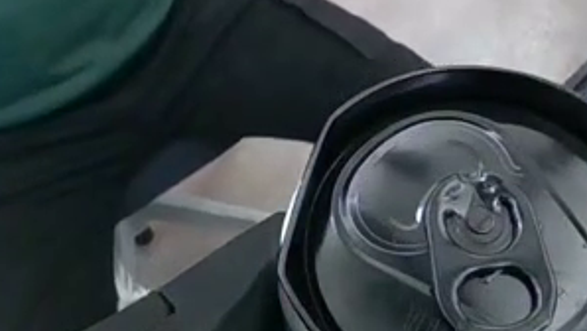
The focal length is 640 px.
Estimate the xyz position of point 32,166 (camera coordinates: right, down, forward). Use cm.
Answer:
(-23.8, 0.0, 64.7)

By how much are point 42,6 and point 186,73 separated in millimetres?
153

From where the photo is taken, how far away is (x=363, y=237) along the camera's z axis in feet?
0.286

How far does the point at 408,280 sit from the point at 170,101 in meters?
0.640

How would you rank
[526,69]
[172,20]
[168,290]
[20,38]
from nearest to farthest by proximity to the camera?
[168,290]
[20,38]
[172,20]
[526,69]

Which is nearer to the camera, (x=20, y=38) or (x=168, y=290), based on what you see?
(x=168, y=290)

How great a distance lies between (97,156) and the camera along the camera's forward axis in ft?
2.222

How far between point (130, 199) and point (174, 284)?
2.199 ft

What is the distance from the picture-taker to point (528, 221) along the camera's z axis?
83mm

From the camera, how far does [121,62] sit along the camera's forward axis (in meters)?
0.661

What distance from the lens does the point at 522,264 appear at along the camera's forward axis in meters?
0.080

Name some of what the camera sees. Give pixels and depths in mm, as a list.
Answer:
- black-topped can (479,239): 83 mm

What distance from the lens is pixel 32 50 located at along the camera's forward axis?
1.997 feet

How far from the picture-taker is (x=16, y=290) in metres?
0.636

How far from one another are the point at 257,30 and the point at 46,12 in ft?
0.688

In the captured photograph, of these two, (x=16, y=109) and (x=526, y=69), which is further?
(x=526, y=69)

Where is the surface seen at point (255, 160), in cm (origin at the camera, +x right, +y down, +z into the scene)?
(-6.7, -1.0, 125.9)

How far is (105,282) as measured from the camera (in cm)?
71.4
